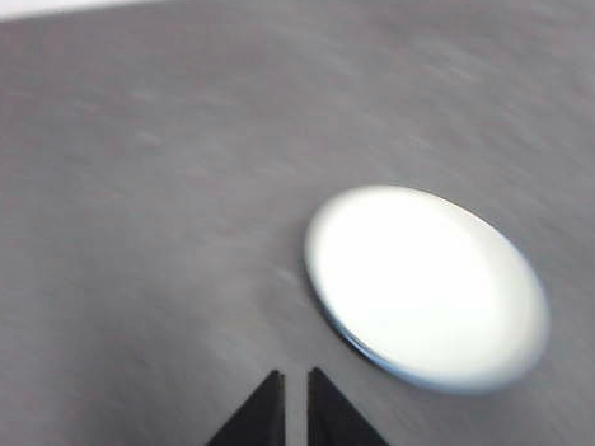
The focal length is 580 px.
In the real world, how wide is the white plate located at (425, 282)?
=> Roughly 242 mm.
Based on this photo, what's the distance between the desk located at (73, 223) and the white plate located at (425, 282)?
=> Roughly 339 mm.
